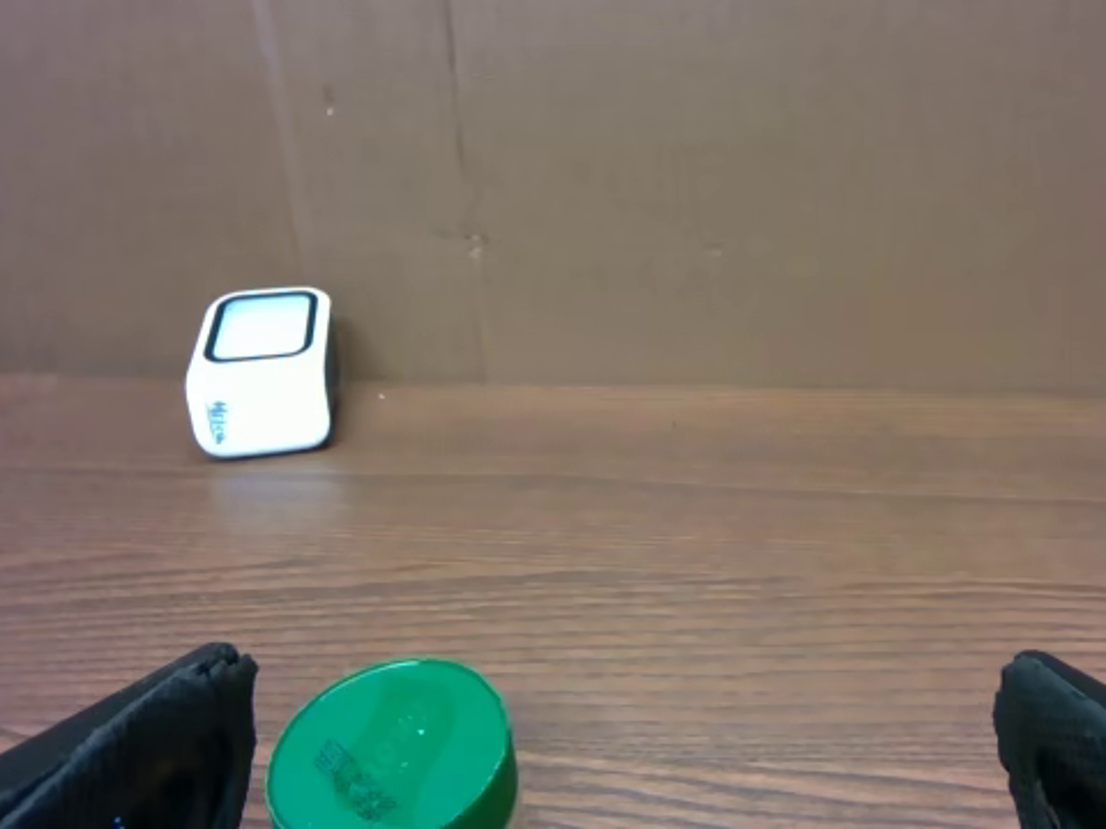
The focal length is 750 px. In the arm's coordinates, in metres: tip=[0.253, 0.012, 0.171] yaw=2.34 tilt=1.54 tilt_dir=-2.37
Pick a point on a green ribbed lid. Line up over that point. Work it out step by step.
Green ribbed lid: pixel (395, 751)
Spot straight below the gripper: below the picture
Gap right in the picture ≈ -0.069 m
Gap up in the picture ≈ 0.072 m
Picture right, in the arm's axes = (cos(yaw), sin(yaw)) = (cos(2.34), sin(2.34)) = (-0.696, 0.718)
Picture up, in the arm's axes = (-sin(yaw), cos(yaw)) = (-0.718, -0.696)
Move = gap right × picture right + gap up × picture up = -0.069 × (-0.696, 0.718) + 0.072 × (-0.718, -0.696) = (-0.004, -0.100) m
Goal = tip + move = (0.253, 0.012) + (-0.004, -0.100) = (0.249, -0.088) m
Length of the move = √((-0.004)² + (-0.100)²) = 0.100 m
Lined up before moving (within 0.02 m)? 0.100 ≥ 0.02, so no
